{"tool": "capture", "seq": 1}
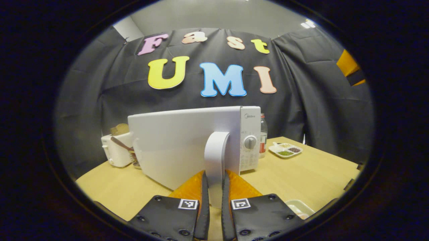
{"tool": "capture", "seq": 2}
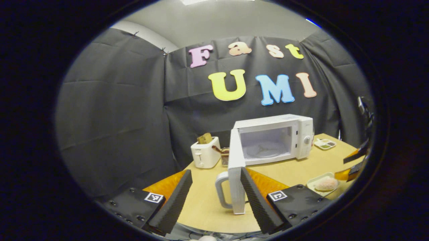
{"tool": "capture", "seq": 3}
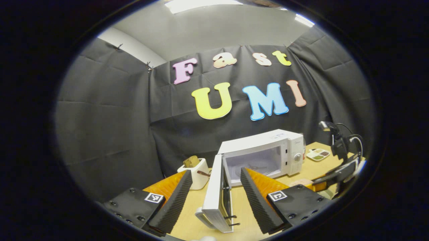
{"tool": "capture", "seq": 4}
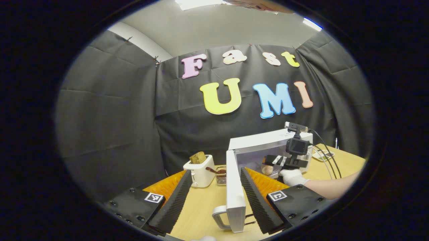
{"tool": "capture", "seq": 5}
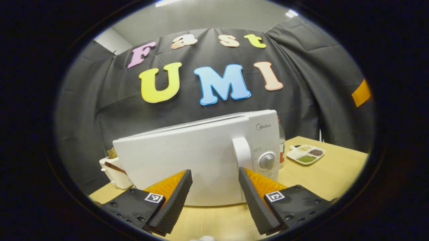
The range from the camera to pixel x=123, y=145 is 17.4 cm.
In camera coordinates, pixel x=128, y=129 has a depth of 58.1 cm.
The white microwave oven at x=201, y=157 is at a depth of 18.1 cm.
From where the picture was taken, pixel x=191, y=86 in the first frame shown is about 72.2 cm away.
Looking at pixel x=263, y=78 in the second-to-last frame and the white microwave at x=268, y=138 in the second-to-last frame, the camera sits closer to the white microwave at x=268, y=138 in the second-to-last frame.
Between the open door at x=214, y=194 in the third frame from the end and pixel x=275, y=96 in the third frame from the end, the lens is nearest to the open door at x=214, y=194 in the third frame from the end.
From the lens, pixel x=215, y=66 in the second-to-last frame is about 95.6 cm away.
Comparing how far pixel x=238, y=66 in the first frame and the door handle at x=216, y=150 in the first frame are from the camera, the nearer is the door handle at x=216, y=150 in the first frame.
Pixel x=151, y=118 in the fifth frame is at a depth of 60.9 cm.
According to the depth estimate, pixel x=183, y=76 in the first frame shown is 70.8 cm from the camera.
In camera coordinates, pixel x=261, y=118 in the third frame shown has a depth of 85.1 cm.
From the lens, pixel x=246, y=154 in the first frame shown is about 33.3 cm away.
